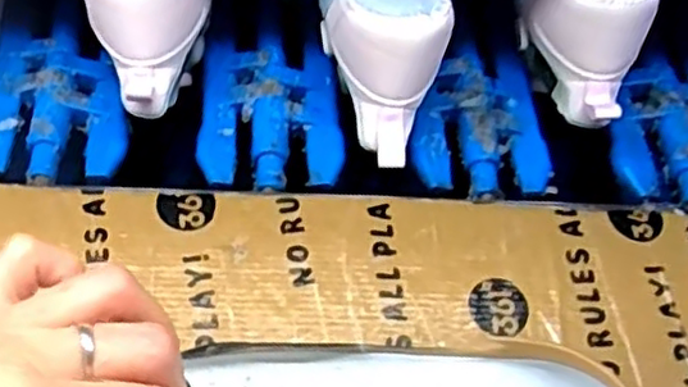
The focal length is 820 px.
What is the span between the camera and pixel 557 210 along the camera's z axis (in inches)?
19.34

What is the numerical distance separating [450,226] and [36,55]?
0.957ft

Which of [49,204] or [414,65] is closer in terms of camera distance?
[49,204]

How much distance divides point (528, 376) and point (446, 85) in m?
0.237

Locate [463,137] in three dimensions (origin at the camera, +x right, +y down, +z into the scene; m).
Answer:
(0.077, -0.036, 0.552)

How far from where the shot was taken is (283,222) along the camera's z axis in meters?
0.455

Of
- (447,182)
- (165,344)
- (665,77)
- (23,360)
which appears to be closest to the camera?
(23,360)

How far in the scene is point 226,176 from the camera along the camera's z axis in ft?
1.678

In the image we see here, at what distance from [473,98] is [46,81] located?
28.1 cm

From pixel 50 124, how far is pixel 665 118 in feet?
1.338

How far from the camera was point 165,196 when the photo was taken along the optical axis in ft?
1.483

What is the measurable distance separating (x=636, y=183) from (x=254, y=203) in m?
0.261

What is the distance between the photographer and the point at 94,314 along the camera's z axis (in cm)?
24.3

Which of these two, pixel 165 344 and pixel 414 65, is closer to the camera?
pixel 165 344

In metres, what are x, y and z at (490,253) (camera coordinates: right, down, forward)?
(0.081, 0.034, 0.466)

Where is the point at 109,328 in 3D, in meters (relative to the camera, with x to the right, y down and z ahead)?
(-0.070, 0.040, 0.240)

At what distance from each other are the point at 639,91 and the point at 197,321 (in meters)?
0.363

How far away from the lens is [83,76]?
53.3cm

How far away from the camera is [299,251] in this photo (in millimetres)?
448

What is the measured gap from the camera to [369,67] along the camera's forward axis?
48.9cm

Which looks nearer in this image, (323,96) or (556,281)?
(556,281)

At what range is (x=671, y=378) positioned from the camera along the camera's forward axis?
446mm

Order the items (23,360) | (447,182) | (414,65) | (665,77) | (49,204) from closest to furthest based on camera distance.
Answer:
(23,360), (49,204), (414,65), (447,182), (665,77)
